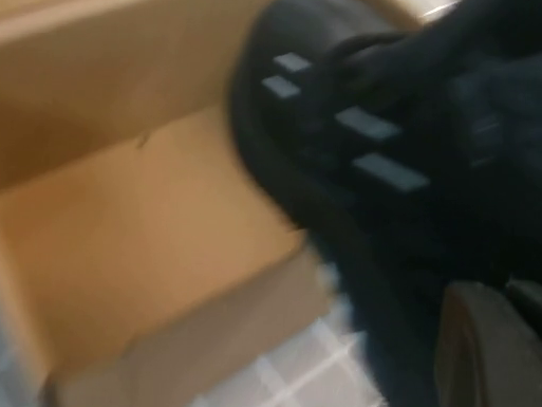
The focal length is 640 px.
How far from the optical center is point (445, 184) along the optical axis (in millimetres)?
205

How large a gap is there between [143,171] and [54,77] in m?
0.105

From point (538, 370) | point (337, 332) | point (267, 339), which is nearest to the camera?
point (538, 370)

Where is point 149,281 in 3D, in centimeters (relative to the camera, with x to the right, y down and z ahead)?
(-8.4, 5.4, 44.4)

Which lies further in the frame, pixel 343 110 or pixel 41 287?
pixel 41 287

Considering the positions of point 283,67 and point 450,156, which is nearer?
point 450,156

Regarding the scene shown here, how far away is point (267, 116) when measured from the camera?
267 millimetres

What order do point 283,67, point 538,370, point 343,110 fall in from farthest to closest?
point 283,67 > point 343,110 > point 538,370

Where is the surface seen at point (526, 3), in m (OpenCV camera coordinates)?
(0.073, -0.057, 0.186)

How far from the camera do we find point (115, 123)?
48.8cm

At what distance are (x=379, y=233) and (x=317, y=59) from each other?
3.17 inches

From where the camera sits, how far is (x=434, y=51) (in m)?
0.201

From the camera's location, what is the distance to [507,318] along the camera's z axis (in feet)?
0.314

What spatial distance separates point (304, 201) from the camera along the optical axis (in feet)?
0.795

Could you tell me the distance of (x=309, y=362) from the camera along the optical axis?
423 millimetres

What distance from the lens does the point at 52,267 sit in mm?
441

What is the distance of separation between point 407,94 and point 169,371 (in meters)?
0.198

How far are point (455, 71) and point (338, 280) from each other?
0.275ft

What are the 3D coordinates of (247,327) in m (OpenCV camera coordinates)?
(-0.013, 0.070, 0.361)

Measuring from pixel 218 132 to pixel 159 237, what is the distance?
0.114 meters

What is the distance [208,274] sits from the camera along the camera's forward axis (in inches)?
17.82

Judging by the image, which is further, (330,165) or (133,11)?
(133,11)
